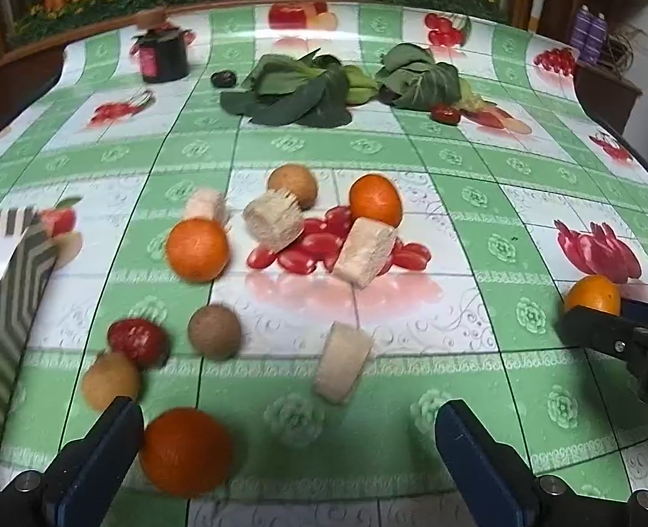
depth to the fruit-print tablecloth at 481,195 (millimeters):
252
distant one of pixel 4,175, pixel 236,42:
pixel 236,42
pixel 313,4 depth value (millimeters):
423
